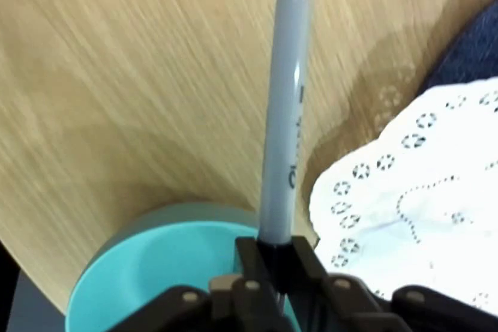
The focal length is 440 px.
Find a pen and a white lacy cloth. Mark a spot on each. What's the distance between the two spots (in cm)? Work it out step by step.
Pen: at (283, 132), depth ≈ 14.6 cm
White lacy cloth: at (451, 203), depth ≈ 28.2 cm
Gap in the image plane ≈ 13.8 cm
Depth gap = 28.2 − 14.6 = 13.6 cm
Distance = √(gap in the image plane² + depth gap²) = √(13.8² + 13.6²) = 19.4 cm
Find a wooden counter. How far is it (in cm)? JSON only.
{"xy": [73, 90], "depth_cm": 25.3}
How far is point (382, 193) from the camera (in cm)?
28.2
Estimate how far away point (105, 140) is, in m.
0.27
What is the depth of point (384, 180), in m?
0.28
